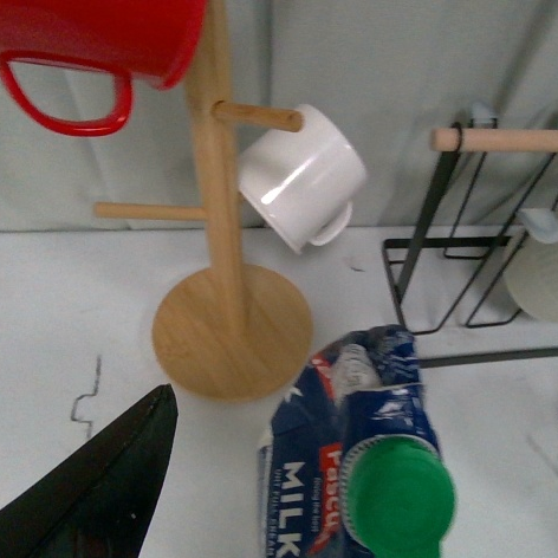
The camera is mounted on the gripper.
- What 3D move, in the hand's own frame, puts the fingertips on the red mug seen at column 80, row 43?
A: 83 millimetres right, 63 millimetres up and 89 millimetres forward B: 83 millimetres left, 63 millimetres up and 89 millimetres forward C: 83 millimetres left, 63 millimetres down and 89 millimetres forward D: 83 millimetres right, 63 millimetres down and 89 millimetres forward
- B
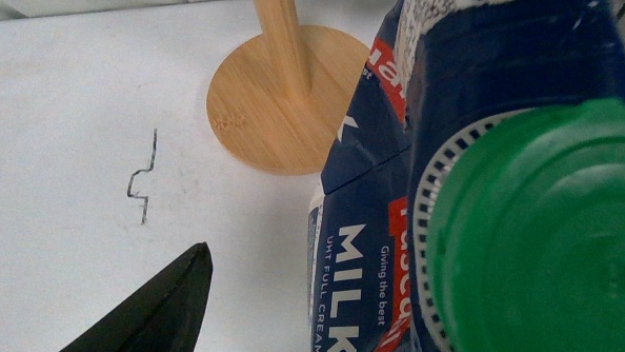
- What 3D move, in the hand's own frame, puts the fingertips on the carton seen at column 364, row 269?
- 1 millimetre left, 16 millimetres down and 9 millimetres forward
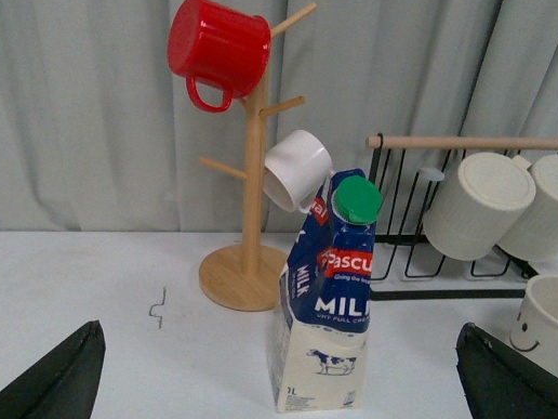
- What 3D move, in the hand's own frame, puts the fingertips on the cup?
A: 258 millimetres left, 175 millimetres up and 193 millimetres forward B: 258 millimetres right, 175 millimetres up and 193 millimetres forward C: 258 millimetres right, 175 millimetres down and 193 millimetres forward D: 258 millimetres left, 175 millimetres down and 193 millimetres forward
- C
